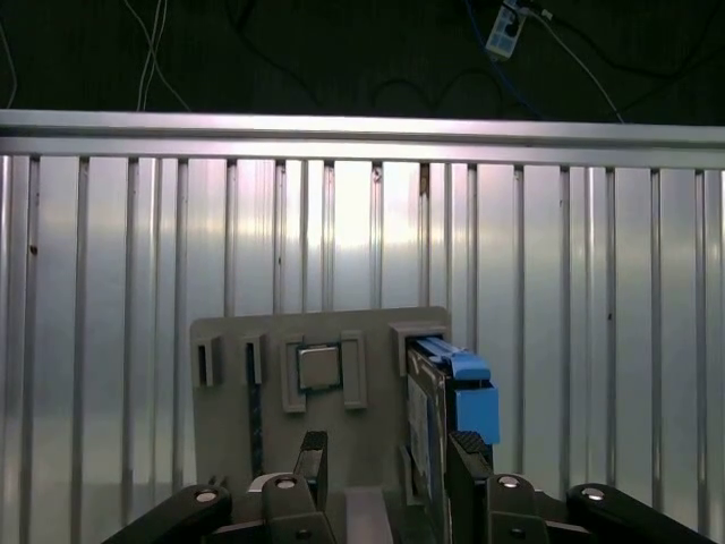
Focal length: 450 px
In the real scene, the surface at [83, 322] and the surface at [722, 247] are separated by 54 cm, point to point.
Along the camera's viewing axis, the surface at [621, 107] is 125 cm out.
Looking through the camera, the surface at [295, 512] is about 10 cm away.
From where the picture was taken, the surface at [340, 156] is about 37 cm away.
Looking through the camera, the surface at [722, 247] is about 39 cm away.
